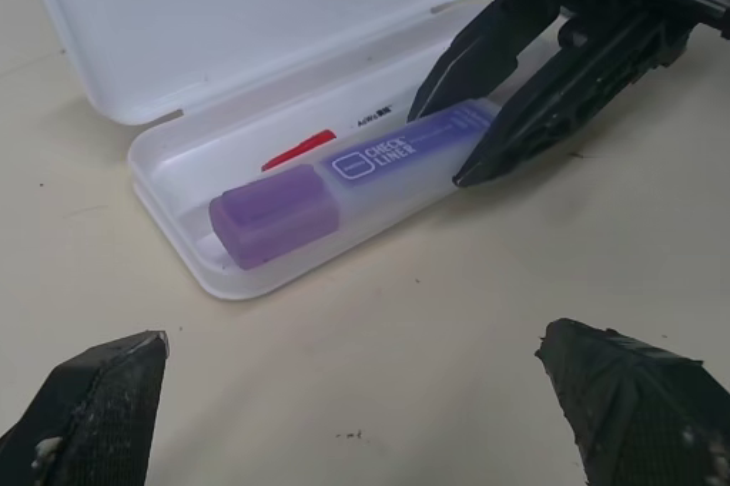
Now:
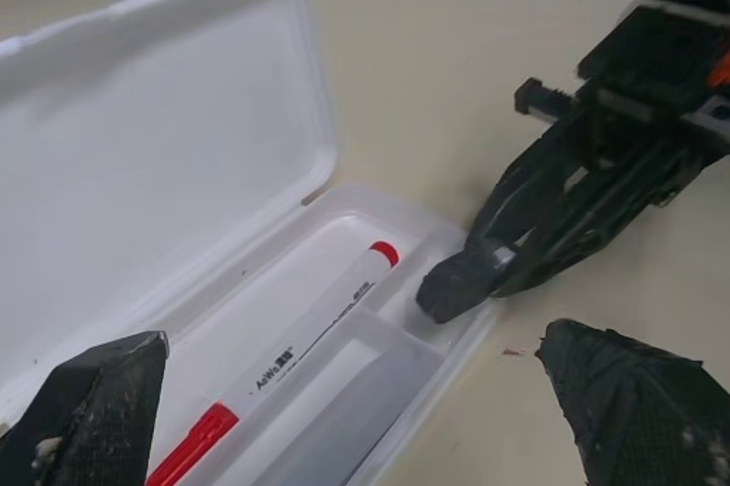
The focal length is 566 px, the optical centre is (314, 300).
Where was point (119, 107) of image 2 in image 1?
out of view
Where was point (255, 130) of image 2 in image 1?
out of view
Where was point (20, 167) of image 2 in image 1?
out of view
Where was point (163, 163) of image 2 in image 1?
out of view
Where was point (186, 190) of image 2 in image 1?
out of view
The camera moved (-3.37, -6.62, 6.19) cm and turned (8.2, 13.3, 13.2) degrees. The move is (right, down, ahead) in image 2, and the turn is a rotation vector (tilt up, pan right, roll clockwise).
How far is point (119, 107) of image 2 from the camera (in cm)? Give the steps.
In image 1: out of view, so can't triangulate
Estimated depth: about 18.1 cm
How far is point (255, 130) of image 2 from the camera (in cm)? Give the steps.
In image 1: out of view, so can't triangulate
Estimated depth: about 22.8 cm
